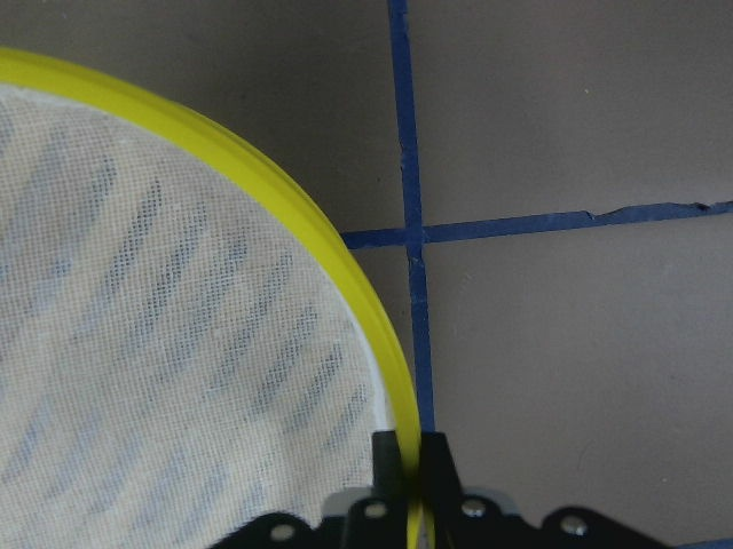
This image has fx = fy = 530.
| closer: the spot at (x=613, y=79) or the spot at (x=672, y=530) | The spot at (x=613, y=79) |
| the spot at (x=566, y=302) observed depth | 12.4 inches |
| camera-nearest of the spot at (x=39, y=468) and the spot at (x=523, y=257) | The spot at (x=39, y=468) |
| sensor-to-spot at (x=483, y=55) distance | 11.1 inches |
| distance camera to the spot at (x=415, y=237) | 11.9 inches |
| Euclidean distance the spot at (x=483, y=55) to the spot at (x=415, y=237) | 4.1 inches |
